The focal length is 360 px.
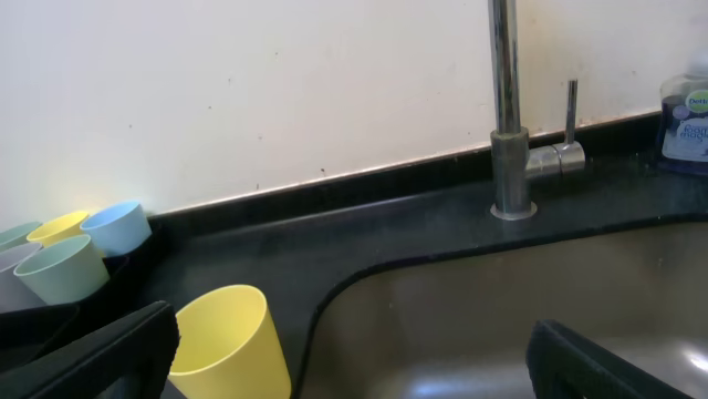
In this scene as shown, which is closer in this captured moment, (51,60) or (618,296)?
(618,296)

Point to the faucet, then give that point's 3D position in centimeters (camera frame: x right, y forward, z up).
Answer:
(508, 111), at (15.2, 35.1, 8.9)

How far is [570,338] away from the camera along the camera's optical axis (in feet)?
0.272

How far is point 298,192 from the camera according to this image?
497mm

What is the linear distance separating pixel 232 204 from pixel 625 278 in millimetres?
475

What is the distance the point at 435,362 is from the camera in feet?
1.374

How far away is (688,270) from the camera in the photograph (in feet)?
1.127

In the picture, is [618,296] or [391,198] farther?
[391,198]

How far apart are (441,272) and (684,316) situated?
23.7cm

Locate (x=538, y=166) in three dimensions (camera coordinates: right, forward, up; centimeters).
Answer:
(19.0, 36.9, 3.7)

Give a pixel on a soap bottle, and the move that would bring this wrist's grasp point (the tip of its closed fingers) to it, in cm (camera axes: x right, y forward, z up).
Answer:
[684,111], offset (34.4, 27.6, 12.9)

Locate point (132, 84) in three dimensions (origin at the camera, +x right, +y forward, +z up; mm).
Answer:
(-282, 462, 152)

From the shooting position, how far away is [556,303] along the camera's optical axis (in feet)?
1.240

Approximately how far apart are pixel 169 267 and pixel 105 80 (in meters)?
0.255

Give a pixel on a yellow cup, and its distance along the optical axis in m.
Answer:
(227, 339), 0.269 m

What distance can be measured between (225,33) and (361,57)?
0.541 feet

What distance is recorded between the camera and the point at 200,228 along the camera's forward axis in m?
0.532

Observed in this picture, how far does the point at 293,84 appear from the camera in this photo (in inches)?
17.74

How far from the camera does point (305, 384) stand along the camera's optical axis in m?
0.282
